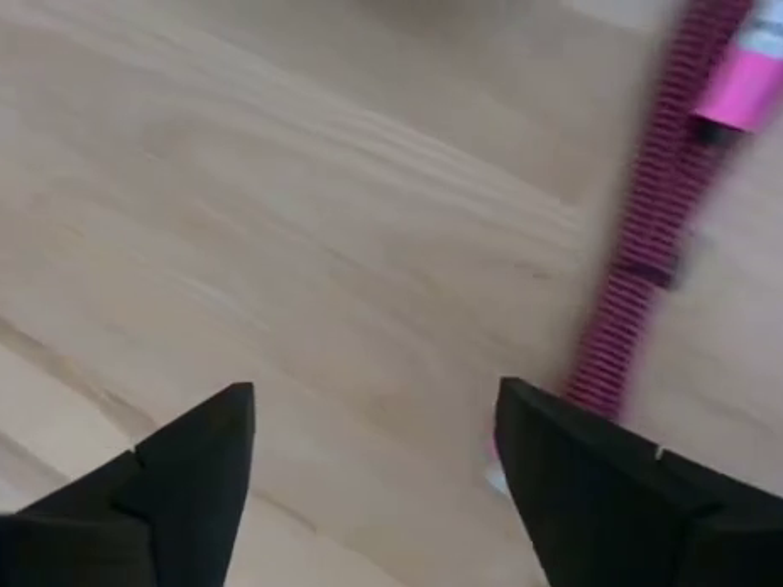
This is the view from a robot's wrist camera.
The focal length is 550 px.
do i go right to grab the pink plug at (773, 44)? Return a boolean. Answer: true
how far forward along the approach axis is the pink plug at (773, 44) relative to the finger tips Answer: Something like 5.1cm.
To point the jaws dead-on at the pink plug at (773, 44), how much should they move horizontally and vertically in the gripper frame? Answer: It's 9.9cm to the right and 6.9cm up.
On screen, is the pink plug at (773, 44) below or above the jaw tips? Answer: In the frame, the pink plug at (773, 44) is above the jaw tips.
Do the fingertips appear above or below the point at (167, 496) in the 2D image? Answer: The fingertips appear above the point at (167, 496) in the 2D image.
